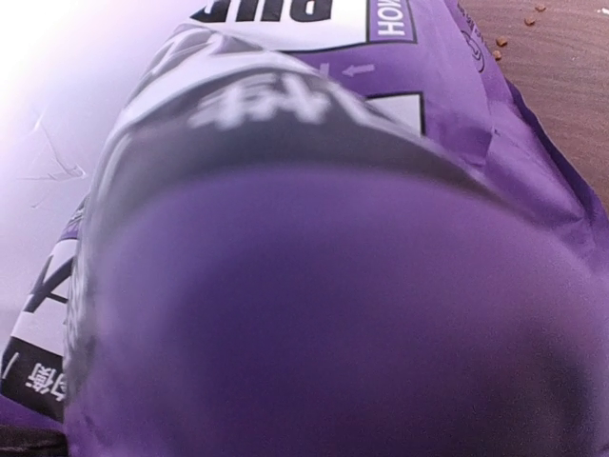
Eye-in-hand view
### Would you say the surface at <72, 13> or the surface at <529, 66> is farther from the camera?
surface at <72, 13>

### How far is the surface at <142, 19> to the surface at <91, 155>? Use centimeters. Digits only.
18.1

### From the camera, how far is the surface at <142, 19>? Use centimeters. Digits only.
30.7

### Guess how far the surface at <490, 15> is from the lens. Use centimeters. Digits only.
19.3

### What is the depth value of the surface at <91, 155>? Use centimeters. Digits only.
33.1

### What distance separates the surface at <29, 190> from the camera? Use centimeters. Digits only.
28.8

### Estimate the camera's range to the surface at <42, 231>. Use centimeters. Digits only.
31.3

